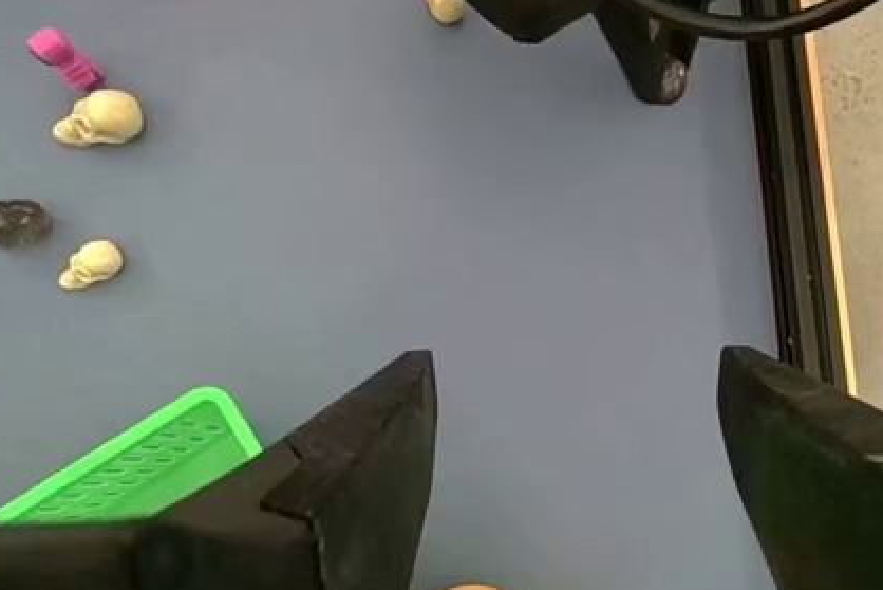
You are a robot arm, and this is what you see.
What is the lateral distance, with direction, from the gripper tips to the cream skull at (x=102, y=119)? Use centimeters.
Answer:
left 17.1 centimeters
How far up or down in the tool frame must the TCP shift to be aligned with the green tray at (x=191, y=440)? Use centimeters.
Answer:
down 8.8 centimeters
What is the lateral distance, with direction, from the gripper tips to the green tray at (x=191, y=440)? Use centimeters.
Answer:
left 12.5 centimeters
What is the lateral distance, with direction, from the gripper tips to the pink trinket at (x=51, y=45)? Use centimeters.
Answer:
left 18.3 centimeters
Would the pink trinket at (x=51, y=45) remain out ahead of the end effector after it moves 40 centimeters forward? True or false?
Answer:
false
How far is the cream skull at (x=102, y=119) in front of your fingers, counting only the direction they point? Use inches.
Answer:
7.0 inches
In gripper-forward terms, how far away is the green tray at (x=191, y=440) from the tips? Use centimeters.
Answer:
11.4 centimeters
